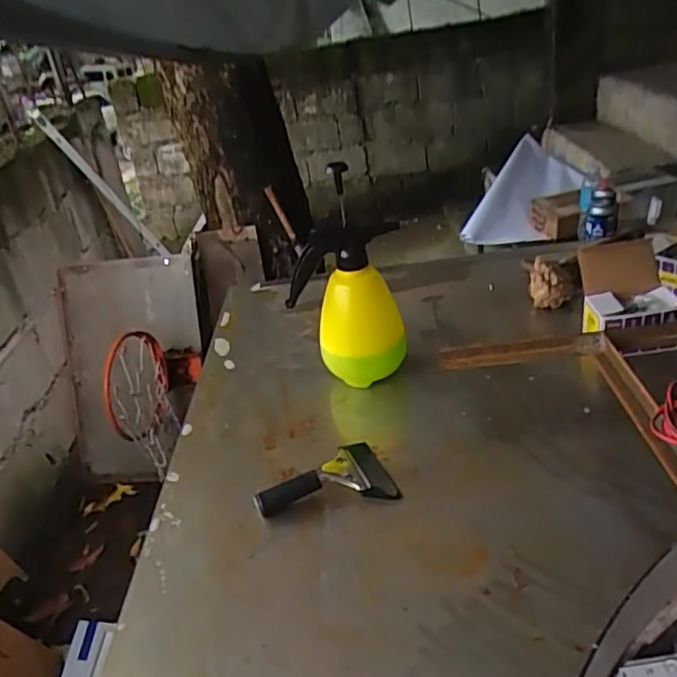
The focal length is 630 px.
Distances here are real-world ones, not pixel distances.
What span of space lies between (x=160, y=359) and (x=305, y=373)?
3.484ft

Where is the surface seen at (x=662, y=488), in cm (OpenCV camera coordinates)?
(38.0, 17.6, 72.4)

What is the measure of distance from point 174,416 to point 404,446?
129.7cm

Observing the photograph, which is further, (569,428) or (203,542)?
(569,428)

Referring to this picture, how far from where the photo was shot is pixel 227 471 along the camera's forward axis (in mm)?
932

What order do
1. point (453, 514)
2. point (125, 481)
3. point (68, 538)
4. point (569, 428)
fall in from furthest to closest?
point (125, 481)
point (68, 538)
point (569, 428)
point (453, 514)

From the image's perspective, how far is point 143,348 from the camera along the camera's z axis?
6.394 feet

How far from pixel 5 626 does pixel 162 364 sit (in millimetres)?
843

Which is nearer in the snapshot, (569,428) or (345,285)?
(569,428)

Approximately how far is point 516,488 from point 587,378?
246 mm

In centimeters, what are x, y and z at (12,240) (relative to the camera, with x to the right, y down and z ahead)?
(-109.8, -33.0, 216.8)

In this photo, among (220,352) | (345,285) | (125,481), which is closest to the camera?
(345,285)

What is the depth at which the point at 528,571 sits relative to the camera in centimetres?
68.4

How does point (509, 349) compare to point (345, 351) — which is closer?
point (509, 349)

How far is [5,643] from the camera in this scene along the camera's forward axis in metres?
1.500

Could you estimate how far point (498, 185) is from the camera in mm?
1934

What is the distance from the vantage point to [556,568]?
683mm

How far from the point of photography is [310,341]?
1.230m

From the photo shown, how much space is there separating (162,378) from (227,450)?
1.134 metres

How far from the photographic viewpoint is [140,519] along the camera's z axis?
2037 millimetres

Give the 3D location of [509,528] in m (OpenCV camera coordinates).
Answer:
(0.204, 0.226, 0.742)

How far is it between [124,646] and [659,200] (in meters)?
1.447

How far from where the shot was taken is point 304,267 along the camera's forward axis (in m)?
1.040
